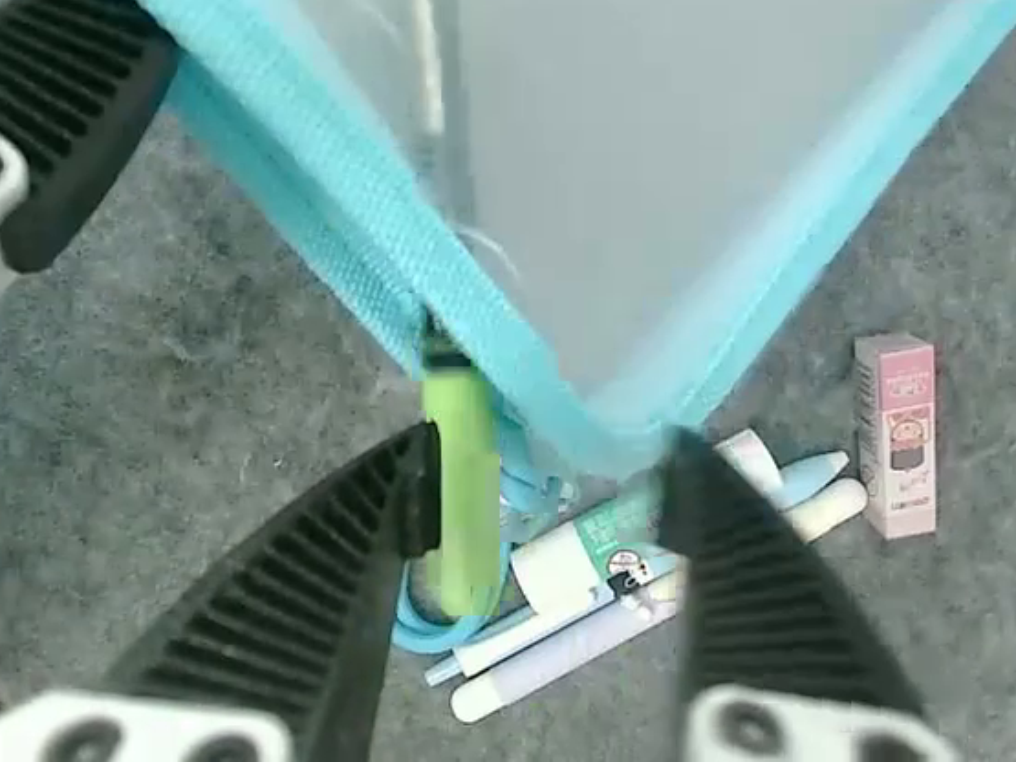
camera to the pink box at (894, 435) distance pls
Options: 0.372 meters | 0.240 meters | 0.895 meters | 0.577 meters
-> 0.240 meters
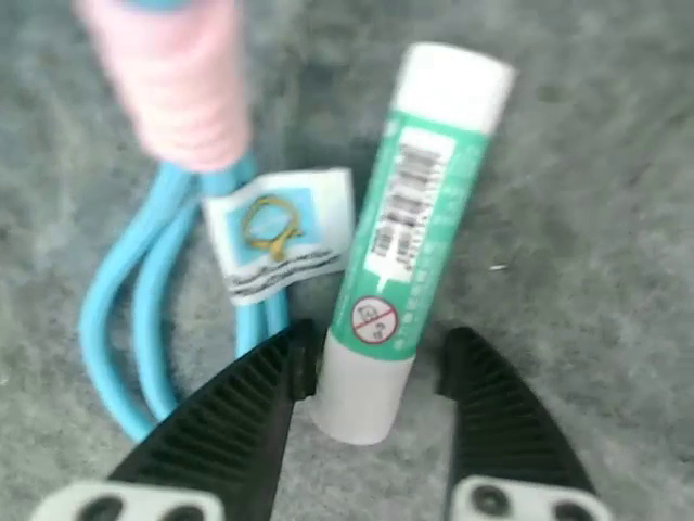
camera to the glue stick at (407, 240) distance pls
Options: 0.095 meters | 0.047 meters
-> 0.095 meters
